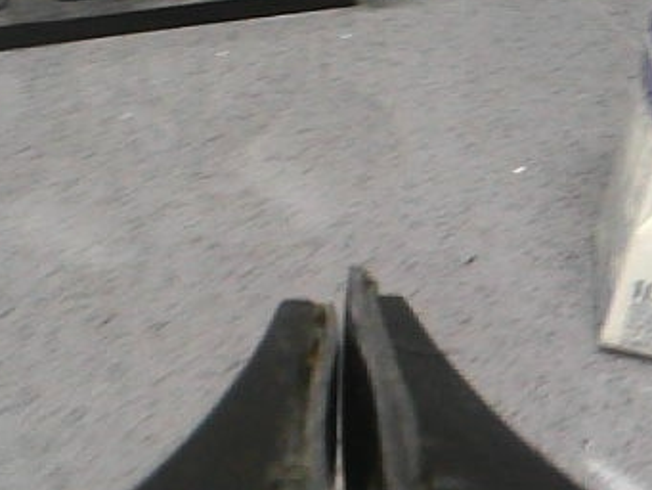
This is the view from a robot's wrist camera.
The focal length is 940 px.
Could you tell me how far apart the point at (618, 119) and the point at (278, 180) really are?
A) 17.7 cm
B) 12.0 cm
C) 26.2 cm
A
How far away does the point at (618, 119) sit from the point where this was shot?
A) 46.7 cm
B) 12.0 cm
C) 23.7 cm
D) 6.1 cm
A
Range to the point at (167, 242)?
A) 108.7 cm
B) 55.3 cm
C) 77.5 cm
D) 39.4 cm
D
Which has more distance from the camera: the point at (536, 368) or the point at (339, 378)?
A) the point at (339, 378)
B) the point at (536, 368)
B
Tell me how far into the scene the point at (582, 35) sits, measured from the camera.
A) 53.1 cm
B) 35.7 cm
A
